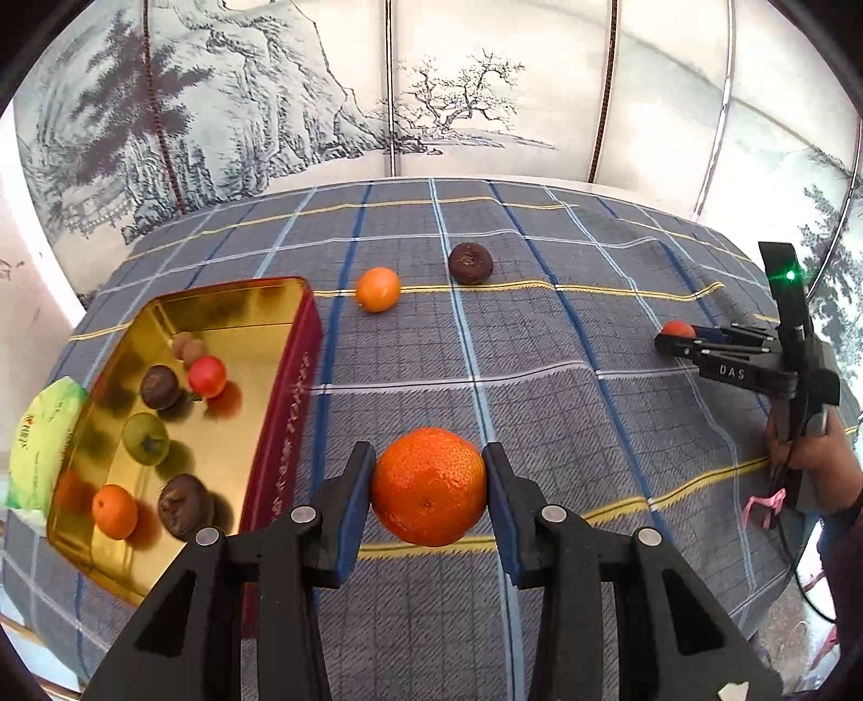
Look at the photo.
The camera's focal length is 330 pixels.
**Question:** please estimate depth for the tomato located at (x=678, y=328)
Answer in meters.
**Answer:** 0.233 meters

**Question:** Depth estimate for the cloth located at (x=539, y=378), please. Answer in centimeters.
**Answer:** 22.4 centimeters

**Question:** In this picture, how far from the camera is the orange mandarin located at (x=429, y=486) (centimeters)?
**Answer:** 9.0 centimeters

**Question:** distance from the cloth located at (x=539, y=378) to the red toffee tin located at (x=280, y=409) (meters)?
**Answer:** 0.168 meters

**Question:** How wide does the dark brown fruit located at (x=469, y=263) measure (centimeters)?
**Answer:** 4.1 centimeters

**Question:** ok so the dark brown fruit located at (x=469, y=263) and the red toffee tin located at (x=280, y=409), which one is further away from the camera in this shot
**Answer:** The dark brown fruit

